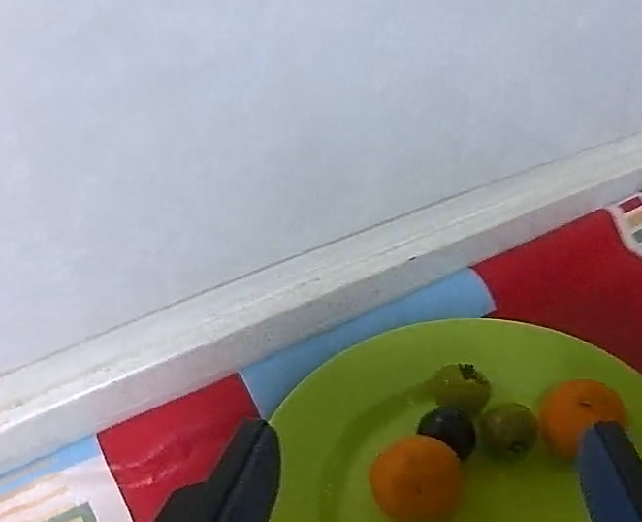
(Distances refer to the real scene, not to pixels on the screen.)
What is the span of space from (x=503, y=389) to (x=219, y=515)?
9.34 inches

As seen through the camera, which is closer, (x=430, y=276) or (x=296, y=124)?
(x=296, y=124)

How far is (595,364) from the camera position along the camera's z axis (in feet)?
0.952

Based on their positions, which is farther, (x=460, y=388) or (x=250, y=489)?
(x=460, y=388)

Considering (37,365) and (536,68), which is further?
(536,68)

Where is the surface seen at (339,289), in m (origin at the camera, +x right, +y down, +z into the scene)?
(0.010, 0.016, 0.327)

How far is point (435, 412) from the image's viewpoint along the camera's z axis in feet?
0.880

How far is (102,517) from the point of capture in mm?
267

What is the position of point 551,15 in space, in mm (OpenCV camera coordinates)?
(128, -145, 305)

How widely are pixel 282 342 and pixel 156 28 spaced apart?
17.5cm

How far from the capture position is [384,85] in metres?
0.286

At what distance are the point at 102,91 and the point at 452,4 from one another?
0.565 ft

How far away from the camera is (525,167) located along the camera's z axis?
1.208 ft

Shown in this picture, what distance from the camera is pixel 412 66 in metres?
0.286

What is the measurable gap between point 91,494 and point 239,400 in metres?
0.094

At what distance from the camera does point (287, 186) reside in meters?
0.294

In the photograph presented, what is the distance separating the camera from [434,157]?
32.8 centimetres
